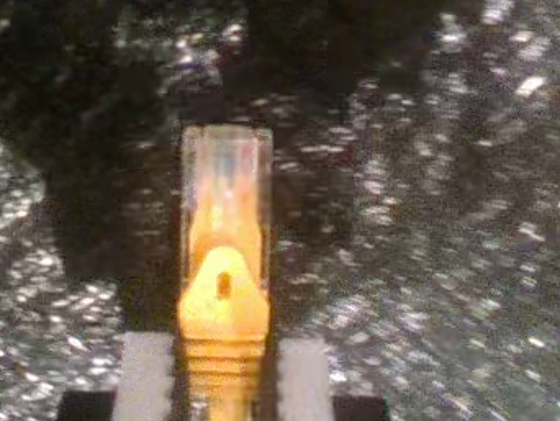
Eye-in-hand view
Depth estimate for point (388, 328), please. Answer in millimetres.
167

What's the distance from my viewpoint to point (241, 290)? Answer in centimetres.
12.9

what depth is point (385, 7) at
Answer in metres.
0.135

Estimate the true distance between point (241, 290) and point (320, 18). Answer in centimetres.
3.8

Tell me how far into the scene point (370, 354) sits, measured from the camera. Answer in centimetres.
17.0

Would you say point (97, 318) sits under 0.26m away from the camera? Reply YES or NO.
YES.

